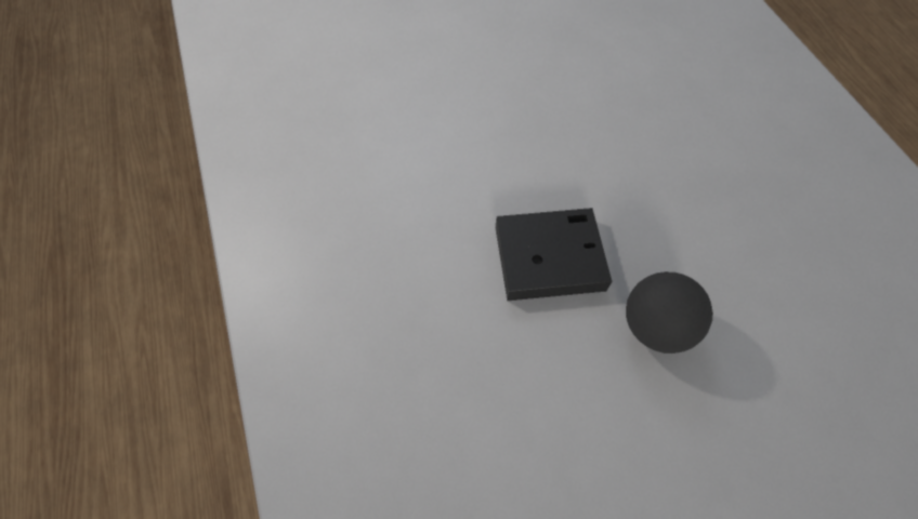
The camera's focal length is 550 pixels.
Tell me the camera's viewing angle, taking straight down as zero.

28°

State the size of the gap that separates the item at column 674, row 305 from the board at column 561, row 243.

0.6 in

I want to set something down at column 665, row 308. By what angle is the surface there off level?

30°

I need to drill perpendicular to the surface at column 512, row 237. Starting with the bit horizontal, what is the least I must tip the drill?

90°

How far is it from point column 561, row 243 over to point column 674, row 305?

3.9 in

